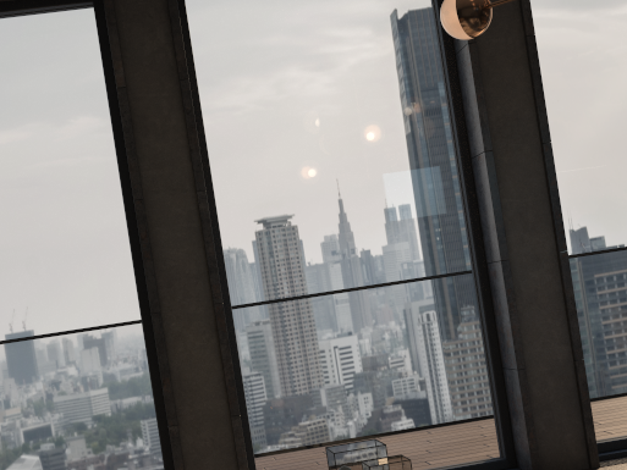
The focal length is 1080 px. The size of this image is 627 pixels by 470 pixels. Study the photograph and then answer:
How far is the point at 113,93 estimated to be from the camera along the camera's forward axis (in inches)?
234

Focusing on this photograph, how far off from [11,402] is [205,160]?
1.70m

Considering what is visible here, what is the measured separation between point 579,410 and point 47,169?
3212 mm

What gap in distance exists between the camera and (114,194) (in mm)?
5942

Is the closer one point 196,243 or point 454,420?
point 196,243

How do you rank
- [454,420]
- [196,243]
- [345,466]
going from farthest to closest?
[454,420] → [196,243] → [345,466]

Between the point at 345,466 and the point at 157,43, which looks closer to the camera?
the point at 345,466

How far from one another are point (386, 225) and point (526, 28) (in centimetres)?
131

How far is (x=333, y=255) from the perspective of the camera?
609 centimetres

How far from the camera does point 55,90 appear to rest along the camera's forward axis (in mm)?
5943

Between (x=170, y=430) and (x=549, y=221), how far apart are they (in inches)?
92.8

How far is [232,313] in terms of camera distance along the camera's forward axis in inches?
235

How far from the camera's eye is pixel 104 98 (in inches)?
235

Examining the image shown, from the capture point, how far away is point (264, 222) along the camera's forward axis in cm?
605

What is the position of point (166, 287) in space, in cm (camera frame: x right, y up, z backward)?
(-78, -28, -567)

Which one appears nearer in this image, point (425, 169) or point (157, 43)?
point (157, 43)

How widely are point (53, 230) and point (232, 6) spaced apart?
1598mm

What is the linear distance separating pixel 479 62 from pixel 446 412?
6.39 feet

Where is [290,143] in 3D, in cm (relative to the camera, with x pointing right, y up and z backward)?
(-13, 51, -611)

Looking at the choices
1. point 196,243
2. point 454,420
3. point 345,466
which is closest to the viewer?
point 345,466

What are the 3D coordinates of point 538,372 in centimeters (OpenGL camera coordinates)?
(123, -76, -592)

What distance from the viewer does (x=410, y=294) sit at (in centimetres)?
613

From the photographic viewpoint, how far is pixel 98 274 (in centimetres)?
589
